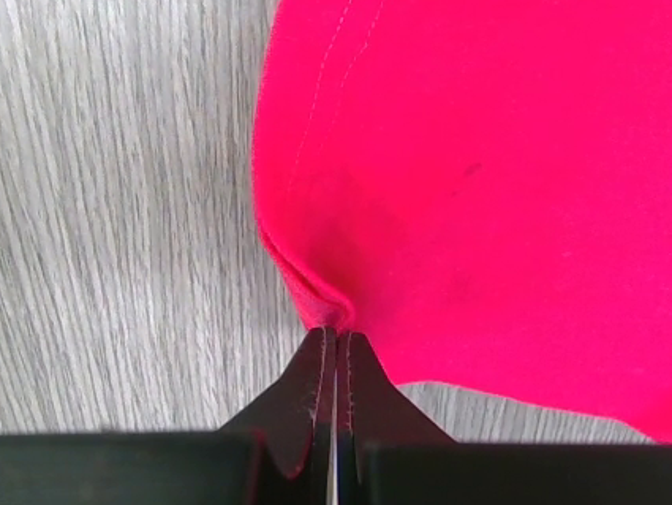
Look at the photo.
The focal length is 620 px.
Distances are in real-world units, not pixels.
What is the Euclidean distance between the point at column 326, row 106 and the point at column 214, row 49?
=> 1.1in
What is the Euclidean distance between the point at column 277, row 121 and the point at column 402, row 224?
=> 1.5in
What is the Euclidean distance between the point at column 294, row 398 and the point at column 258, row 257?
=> 2.6in
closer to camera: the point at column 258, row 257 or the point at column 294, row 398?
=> The point at column 294, row 398
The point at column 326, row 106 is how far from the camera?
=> 5.4in
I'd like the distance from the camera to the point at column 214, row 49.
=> 5.3in
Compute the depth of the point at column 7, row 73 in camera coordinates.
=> 5.3in
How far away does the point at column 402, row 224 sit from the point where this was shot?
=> 6.0in
